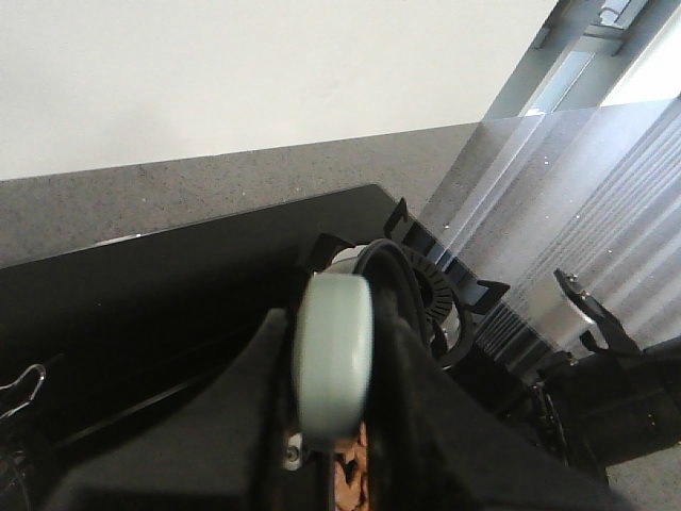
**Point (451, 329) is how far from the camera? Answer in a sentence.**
The camera is separated from point (451, 329) by 52.9 cm.

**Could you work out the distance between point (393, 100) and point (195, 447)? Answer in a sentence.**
Between point (393, 100) and point (195, 447), the distance is 80.2 cm.

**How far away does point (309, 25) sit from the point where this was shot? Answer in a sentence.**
The z-distance from the camera to point (309, 25) is 58.8 cm.

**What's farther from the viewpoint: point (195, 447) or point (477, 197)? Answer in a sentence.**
Of the two, point (195, 447) and point (477, 197), the farther is point (477, 197).

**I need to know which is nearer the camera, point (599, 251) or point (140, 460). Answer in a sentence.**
Of point (599, 251) and point (140, 460), the shallower in depth is point (140, 460).

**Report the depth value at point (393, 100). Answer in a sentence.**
The distance between the camera and point (393, 100) comes out to 82.6 cm.

